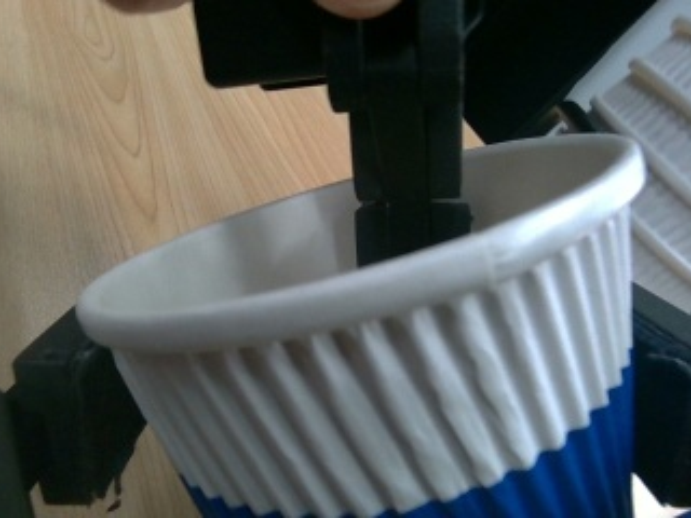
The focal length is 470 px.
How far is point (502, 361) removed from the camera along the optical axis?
0.157 ft

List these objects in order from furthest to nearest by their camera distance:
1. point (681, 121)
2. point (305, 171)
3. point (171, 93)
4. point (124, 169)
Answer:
point (305, 171), point (171, 93), point (124, 169), point (681, 121)

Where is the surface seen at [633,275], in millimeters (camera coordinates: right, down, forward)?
(87, 5, 147)

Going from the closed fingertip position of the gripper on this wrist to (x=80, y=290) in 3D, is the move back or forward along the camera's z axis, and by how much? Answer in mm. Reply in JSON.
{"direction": "forward", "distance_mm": 39}

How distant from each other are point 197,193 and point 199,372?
186mm

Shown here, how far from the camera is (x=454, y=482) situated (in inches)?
2.05

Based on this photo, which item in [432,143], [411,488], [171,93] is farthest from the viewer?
[171,93]

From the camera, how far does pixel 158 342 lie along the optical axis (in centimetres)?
4.7

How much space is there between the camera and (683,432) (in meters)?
0.066

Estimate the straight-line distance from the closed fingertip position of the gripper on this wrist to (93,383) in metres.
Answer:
0.063

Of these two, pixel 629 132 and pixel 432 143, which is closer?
pixel 432 143

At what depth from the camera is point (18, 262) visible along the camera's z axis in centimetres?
14.5

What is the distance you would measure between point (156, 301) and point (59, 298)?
0.094 m

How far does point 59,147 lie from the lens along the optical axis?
0.610ft

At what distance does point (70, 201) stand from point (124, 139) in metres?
0.053

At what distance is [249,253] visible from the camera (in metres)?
0.090

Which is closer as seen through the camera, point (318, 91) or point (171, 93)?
point (171, 93)

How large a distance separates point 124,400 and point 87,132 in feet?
0.566

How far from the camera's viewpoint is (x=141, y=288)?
7.4 centimetres

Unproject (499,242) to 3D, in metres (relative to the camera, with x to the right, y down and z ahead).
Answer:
(0.014, -0.001, 0.044)

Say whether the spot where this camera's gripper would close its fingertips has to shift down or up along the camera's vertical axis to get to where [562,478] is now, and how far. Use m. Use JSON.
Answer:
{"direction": "down", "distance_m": 0.020}

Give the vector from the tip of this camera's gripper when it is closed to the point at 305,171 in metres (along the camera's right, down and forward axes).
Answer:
(-0.028, -0.062, 0.183)

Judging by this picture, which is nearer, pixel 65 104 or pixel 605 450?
pixel 605 450

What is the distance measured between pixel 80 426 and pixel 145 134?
0.193 meters

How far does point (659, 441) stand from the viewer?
0.226 feet

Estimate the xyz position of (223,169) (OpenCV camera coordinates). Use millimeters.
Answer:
(-65, -48, 245)
